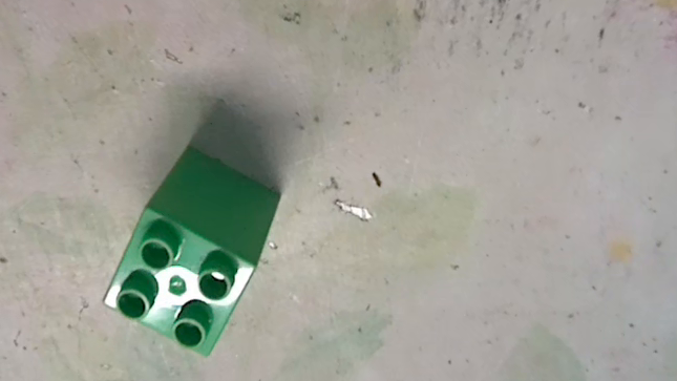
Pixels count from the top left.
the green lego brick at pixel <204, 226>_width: 3 centimetres
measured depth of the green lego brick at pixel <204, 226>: 18 centimetres
